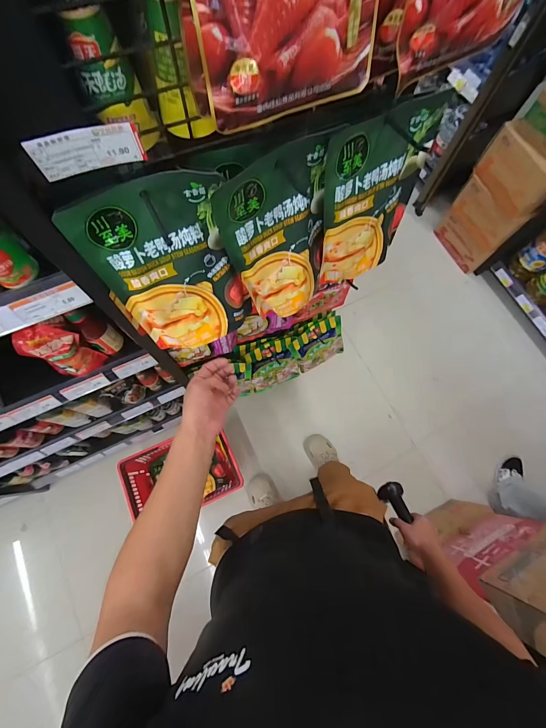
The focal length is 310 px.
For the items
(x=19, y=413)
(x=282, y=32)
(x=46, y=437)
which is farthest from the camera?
(x=46, y=437)

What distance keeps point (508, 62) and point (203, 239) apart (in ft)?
4.943

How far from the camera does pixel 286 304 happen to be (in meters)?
0.522

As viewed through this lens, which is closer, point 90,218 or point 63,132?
point 63,132

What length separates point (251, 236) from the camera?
16.09 inches

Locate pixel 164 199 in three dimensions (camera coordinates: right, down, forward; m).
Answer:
(-0.123, -0.187, 0.350)

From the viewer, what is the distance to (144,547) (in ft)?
1.233

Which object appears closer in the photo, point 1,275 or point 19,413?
point 1,275

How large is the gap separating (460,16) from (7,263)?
513 millimetres

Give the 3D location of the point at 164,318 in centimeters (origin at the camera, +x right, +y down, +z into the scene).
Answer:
(-16.3, -6.8, 46.5)

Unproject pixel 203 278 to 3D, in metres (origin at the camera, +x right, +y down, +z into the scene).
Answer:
(-0.100, -0.123, 0.444)

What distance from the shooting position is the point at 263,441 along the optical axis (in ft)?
4.886

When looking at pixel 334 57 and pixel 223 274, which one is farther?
pixel 223 274

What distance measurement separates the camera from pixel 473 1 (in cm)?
24.9

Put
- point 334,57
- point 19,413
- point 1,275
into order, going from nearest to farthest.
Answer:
1. point 334,57
2. point 1,275
3. point 19,413

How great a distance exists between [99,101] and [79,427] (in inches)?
35.04

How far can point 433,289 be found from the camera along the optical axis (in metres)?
1.970

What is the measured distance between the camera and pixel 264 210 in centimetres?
39.3

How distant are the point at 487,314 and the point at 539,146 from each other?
2.756ft

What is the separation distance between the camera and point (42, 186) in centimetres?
29.3

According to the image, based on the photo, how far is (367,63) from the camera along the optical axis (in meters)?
0.267

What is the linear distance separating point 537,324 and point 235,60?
6.388 ft

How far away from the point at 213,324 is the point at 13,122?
30.7 cm
